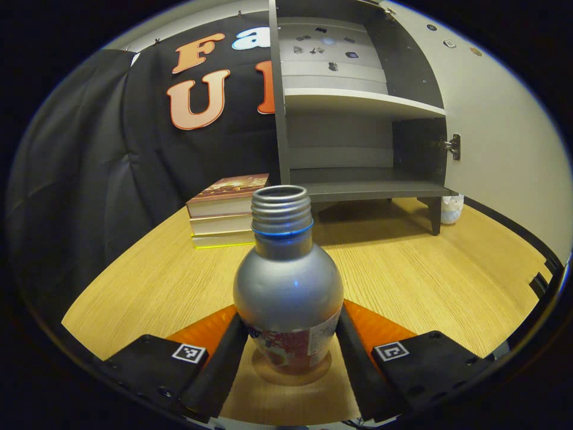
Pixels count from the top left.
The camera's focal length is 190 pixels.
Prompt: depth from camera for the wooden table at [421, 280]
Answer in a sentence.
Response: Relative to the camera, the wooden table at [421, 280] sits at a depth of 25 cm.

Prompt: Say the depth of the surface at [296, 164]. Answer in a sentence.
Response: In this image, the depth of the surface at [296, 164] is roughly 55 cm.

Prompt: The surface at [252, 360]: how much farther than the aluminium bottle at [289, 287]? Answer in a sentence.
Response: With the aluminium bottle at [289, 287] set to zero depth, the surface at [252, 360] sits at 8 cm.

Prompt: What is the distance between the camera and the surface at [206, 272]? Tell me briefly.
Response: The surface at [206, 272] sits 34 cm from the camera.

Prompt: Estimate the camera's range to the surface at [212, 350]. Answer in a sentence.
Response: The camera sees the surface at [212, 350] at a depth of 7 cm.

